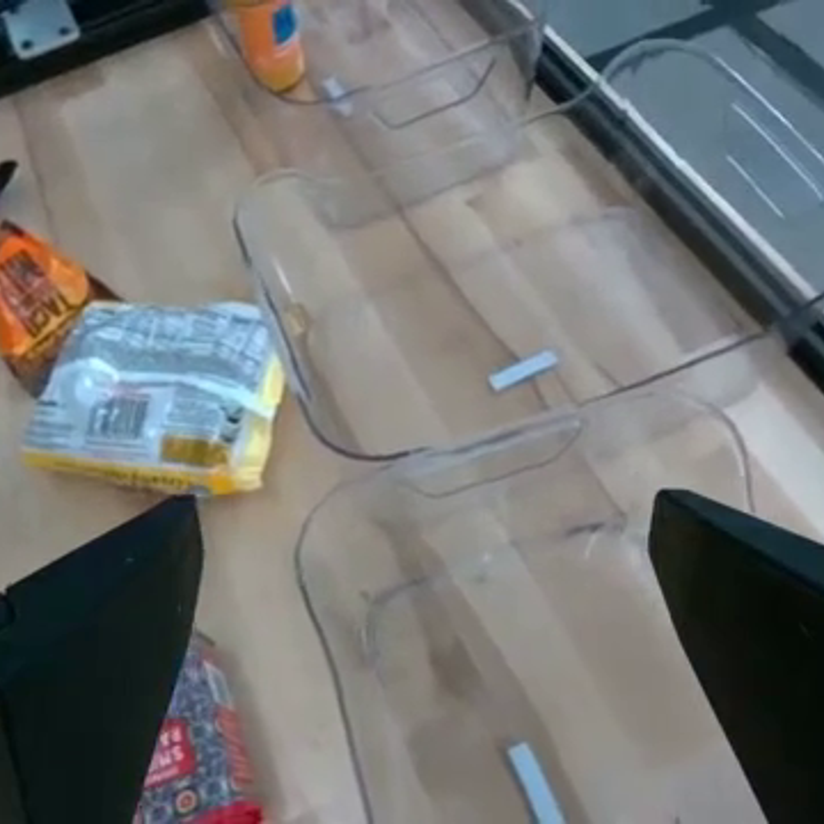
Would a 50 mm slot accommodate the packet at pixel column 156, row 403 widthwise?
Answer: no
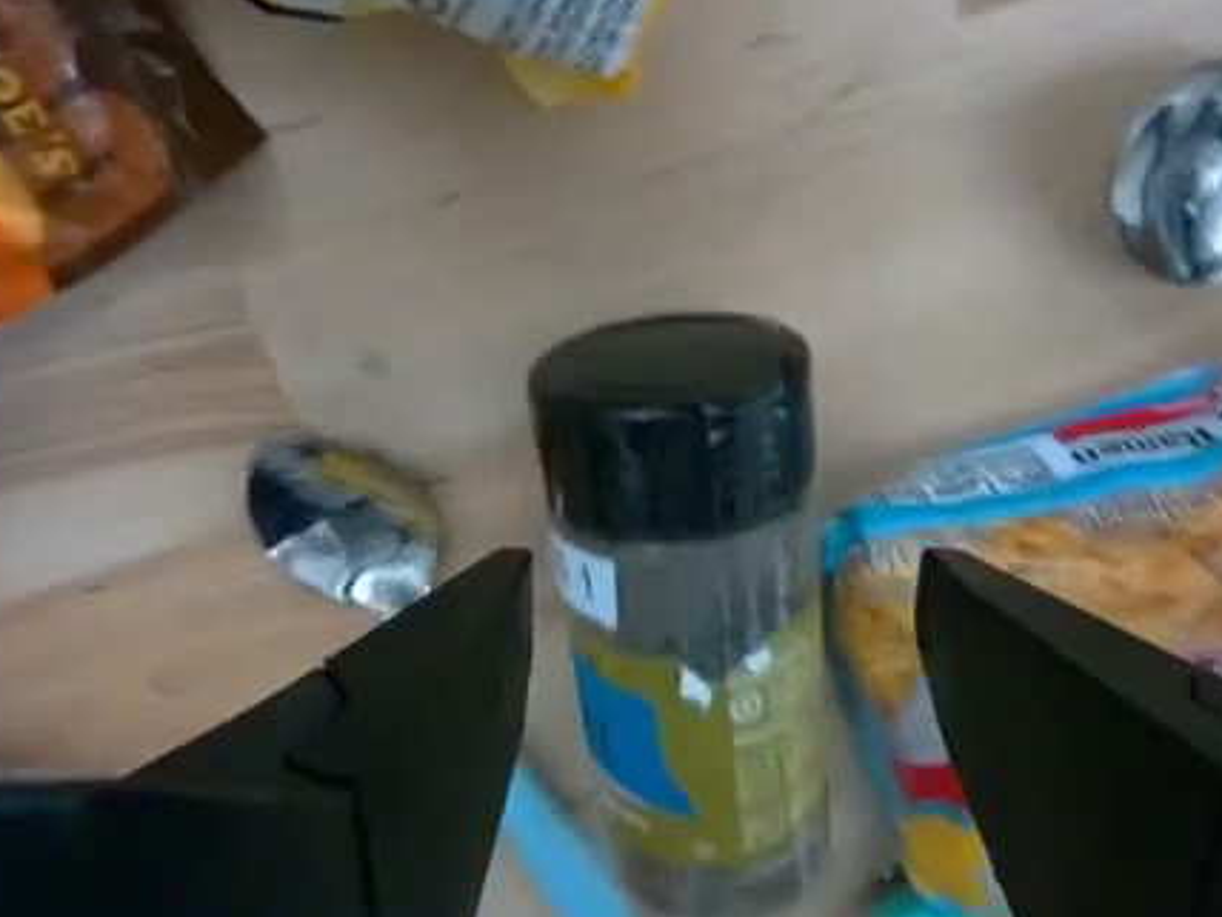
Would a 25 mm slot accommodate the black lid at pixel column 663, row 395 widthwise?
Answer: no
